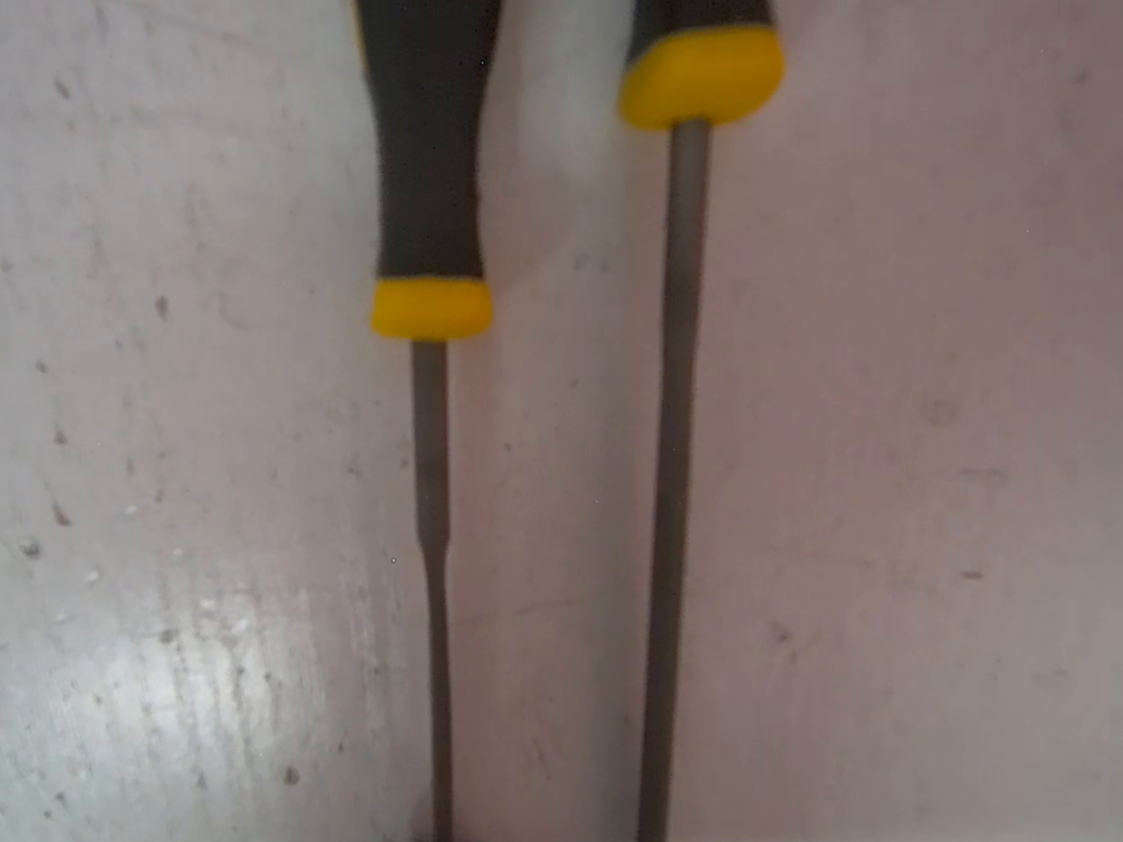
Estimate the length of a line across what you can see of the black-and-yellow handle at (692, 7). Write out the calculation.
Real size ≈ 1.2 cm
Edge pixels: (636, 7), (769, 7)
Apparent size = 769 - 636 = 133 px
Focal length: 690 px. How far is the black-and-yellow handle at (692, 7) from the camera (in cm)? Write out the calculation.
Depth = focal length * real size / apparent size = 690 * 1.2 / 133 = 6.2 cm
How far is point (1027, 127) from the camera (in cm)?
7.6
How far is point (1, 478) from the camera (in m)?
0.086
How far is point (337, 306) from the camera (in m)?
0.080
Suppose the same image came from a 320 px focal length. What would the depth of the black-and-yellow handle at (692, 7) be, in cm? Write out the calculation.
Depth = focal length * real size / apparent size = 320 * 1.2 / 133 = 2.9 cm
